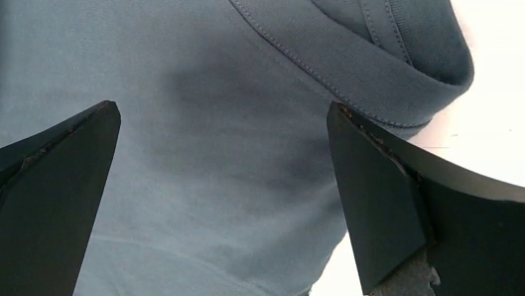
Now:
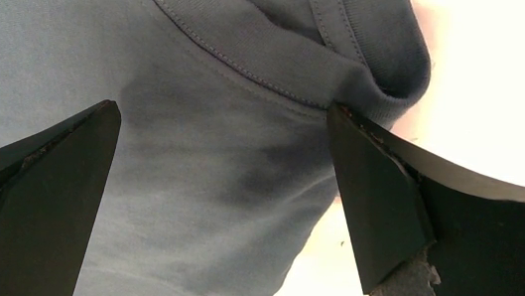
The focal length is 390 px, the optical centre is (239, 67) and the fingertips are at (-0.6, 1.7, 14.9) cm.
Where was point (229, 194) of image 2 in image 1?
[276, 180]
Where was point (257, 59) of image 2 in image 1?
[310, 50]
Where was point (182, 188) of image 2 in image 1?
[234, 170]
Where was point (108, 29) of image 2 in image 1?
[185, 18]
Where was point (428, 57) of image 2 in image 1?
[468, 50]
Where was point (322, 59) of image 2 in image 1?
[366, 52]
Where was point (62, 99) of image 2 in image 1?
[138, 79]
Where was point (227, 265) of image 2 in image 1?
[269, 250]
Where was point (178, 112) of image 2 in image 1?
[236, 96]
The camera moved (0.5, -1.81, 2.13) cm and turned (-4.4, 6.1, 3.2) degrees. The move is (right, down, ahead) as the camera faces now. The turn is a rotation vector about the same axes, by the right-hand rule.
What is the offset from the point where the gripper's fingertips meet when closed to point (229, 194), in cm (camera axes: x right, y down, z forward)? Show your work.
Same point in image 1: (276, 180)
Lens distortion: small
Corrected for the turn = (276, 180) rotated by (4.4, -6.1, -3.2) degrees = (239, 147)
Parallax in y = 147 - 194 = -47 px
Pixels from centre = 147 - 67 = 80 px
Depth = (focal length * move down - pixels from centre * move ahead) / parallax = (390 * (-1.81) - 80 * 2.13) / (-47) = (-705.9 - 170.4) / (-47) = -876.3 / (-47) = 18.6 cm
Right of the camera = (x - centre x) * depth / focal length = (229 - 239) * 18.6 / 390 = -0.5 cm
Down from the camera = (y - centre y) * depth / focal length = (194 - 67) * 18.6 / 390 = 6.1 cm
From the fingertips = (right, down, depth) - fingertips = (-0.5, 6.1, 18.6) - (-0.6, 1.7, 14.9) = (0.1, 4.4, 3.7) cm
Between the fingers? no
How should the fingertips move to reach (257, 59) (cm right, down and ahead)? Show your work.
Same point in image 1: (310, 50)
Lens distortion: small
Corrected for the turn = (310, 50) rotated by (4.4, -6.1, -3.2) degrees = (266, 17)
Parallax in y = 17 - 59 = -42 px
Pixels from centre = 17 - 67 = -50 px
Depth = (focal length * move down - pixels from centre * move ahead) / parallax = (390 * (-1.81) - (-50) * 2.13) / (-42) = (-705.9 - (-106.5)) / (-42) = -599.4 / (-42) = 14.3 cm
Right of the camera = (x - centre x) * depth / focal length = (257 - 239) * 14.3 / 390 = 0.7 cm
Down from the camera = (y - centre y) * depth / focal length = (59 - 67) * 14.3 / 390 = -0.3 cm
From the fingertips = (right, down, depth) - fingertips = (0.7, -0.3, 14.3) - (-0.6, 1.7, 14.9) = (1.3, -2.0, -0.6) cm
Between the fingers? maybe
